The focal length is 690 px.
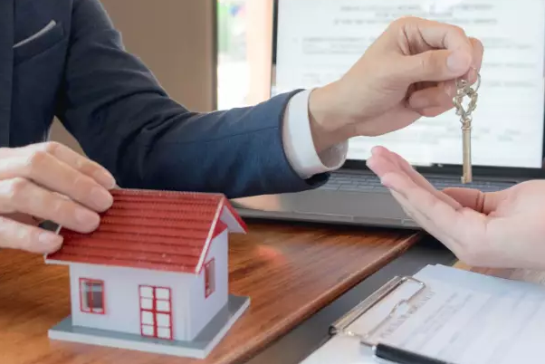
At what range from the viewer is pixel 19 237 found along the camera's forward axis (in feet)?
1.87

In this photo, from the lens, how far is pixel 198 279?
543mm

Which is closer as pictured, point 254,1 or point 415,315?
point 415,315

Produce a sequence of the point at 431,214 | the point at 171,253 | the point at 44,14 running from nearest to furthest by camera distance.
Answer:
the point at 171,253 < the point at 431,214 < the point at 44,14

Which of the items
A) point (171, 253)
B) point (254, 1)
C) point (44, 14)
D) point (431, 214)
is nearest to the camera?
point (171, 253)

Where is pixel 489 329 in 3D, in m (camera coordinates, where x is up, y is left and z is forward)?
(-0.12, -0.18, 0.58)

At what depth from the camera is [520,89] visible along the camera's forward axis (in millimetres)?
1130

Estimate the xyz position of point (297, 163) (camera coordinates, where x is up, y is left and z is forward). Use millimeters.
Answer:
(23, -29, 822)

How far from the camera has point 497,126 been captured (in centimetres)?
114

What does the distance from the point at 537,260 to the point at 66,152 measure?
0.45 meters

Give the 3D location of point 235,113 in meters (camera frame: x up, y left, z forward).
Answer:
(0.09, 0.05, 0.88)

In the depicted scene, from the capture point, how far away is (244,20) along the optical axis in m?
2.31

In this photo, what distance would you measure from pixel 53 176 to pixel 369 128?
0.39 m

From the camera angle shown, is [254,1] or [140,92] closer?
[140,92]

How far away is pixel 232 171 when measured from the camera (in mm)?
866

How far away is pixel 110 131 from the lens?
103 centimetres

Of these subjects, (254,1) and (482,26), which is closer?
(482,26)

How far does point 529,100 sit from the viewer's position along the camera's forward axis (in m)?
1.13

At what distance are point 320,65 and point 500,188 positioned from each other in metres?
0.38

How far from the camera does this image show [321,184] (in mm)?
859

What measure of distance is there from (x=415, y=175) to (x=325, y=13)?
62 centimetres

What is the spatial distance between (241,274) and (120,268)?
0.19 m

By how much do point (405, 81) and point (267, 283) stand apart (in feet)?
0.85
